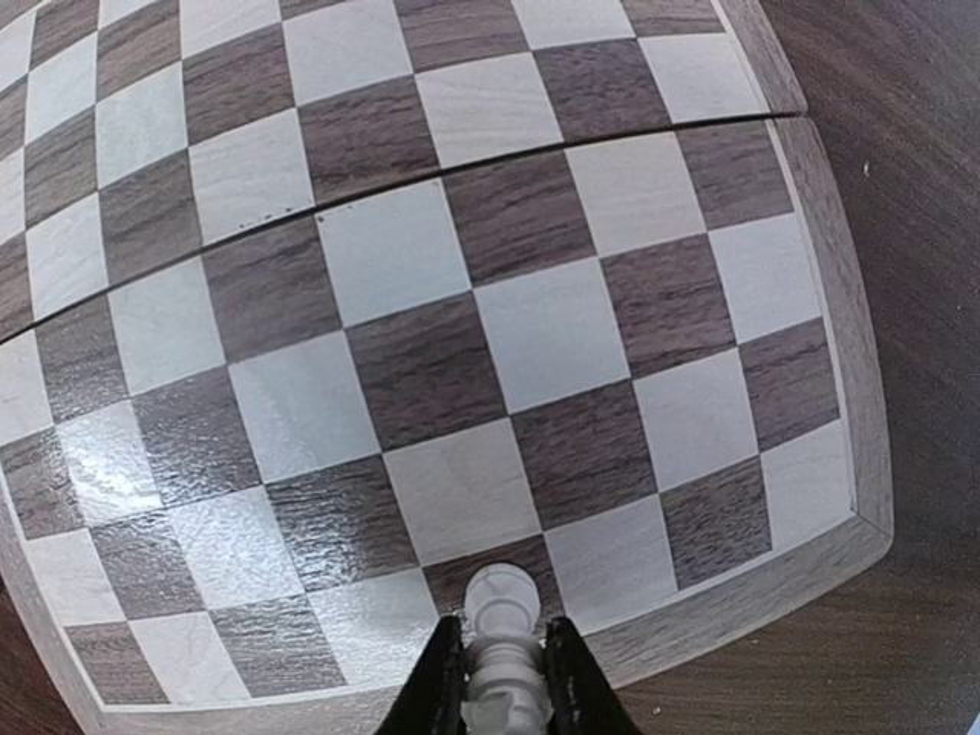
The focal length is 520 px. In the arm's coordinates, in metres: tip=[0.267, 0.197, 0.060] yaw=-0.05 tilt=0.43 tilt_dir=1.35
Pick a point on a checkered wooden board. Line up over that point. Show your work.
Checkered wooden board: at (172, 126)
Going straight down, the gripper lands at: (506, 641)
Offset right in the picture ≈ -0.085 m
Offset up in the picture ≈ 0.118 m
Picture right, in the arm's axes = (cos(yaw), sin(yaw)) = (cos(-0.05), sin(-0.05)) = (0.999, -0.050)
Picture up, in the arm's axes = (-sin(yaw), cos(yaw)) = (0.050, 0.999)
Move = offset right × picture right + offset up × picture up = -0.085 × (0.999, -0.050) + 0.118 × (0.050, 0.999) = (-0.079, 0.122) m
Goal = tip + move = (0.267, 0.197) + (-0.079, 0.122) = (0.188, 0.319) m
Distance to move = √((-0.079)² + 0.122²) = 0.145 m
Lined up before moving (within 0.02 m)? 0.145 ≥ 0.02, so no
